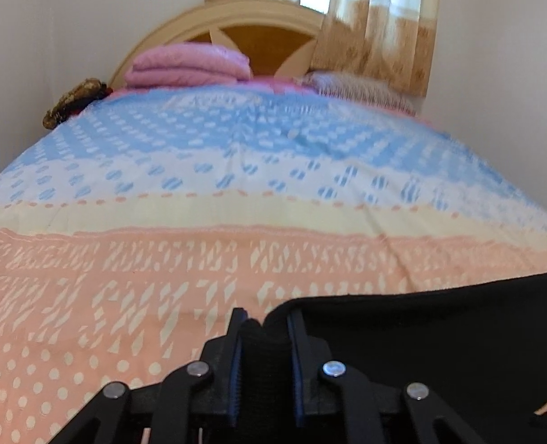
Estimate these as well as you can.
<question>Would the folded pink blanket @ [189, 63] be farther from the viewpoint than the wooden headboard @ [256, 29]? Answer in JSON.</question>
<answer>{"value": false}</answer>
<question>Which of the spot at pixel [172, 198] or the spot at pixel [106, 72] is the shorter distance from the camera? Answer in JSON.</question>
<answer>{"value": "spot at pixel [172, 198]"}</answer>
<question>Which has more distance from the camera: the spot at pixel [292, 57] or the spot at pixel [30, 263]? Answer in JSON.</question>
<answer>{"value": "spot at pixel [292, 57]"}</answer>
